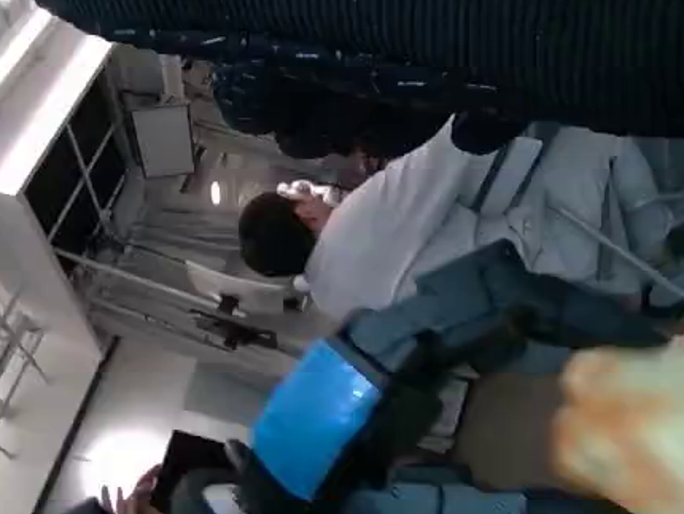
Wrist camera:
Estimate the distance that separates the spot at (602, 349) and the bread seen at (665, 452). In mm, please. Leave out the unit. 36
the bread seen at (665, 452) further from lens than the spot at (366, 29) yes
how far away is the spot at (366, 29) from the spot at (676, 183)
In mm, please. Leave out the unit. 1388
